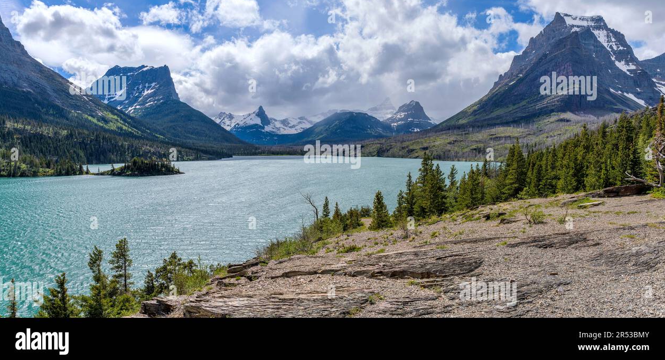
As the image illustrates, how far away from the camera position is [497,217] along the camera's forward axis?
3610cm

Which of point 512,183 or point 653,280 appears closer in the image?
point 653,280

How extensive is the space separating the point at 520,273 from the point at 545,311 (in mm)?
4663

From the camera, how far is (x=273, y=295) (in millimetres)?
15670

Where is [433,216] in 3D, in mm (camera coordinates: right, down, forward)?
(19383, 6967, 57727)

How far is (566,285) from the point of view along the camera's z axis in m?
13.4

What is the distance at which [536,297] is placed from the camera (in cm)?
1250

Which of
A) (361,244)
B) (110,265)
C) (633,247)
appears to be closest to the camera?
(633,247)

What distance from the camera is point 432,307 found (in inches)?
513

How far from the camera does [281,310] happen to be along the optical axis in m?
13.5

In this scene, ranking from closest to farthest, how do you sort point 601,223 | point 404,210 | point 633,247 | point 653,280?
point 653,280, point 633,247, point 601,223, point 404,210

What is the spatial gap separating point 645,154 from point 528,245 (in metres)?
42.1

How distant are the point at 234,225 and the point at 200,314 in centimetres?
5863

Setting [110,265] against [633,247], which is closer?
[633,247]

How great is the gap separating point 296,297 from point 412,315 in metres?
5.76

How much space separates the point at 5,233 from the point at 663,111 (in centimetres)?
12012

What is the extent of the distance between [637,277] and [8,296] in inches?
2296

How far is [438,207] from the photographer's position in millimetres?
61634

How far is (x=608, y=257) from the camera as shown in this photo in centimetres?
1640

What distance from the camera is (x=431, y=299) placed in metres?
13.9

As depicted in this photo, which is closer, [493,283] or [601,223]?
[493,283]

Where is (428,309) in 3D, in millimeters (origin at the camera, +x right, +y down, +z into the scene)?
(4079, 5543, 12828)
